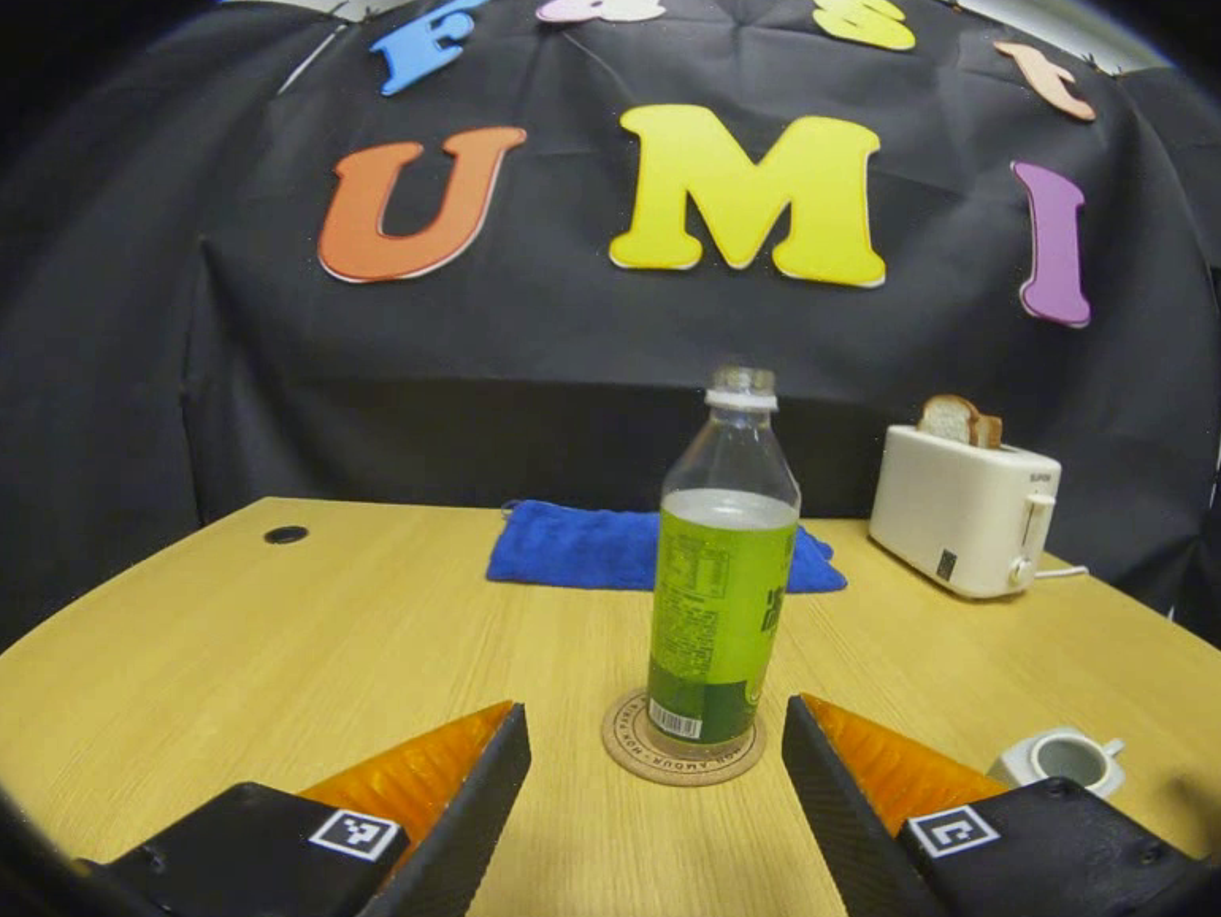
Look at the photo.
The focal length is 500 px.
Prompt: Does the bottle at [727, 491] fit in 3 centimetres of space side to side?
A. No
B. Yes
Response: A. No

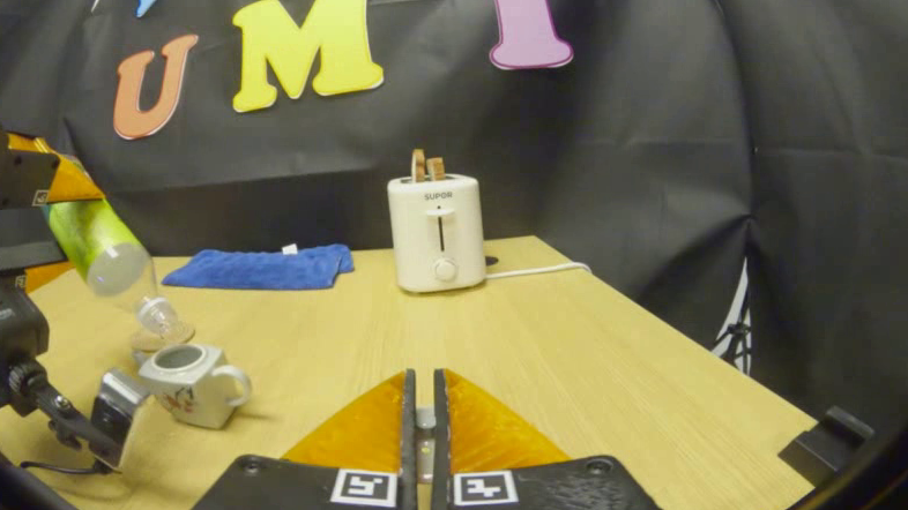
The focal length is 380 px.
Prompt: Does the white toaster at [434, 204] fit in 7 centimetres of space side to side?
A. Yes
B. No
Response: B. No

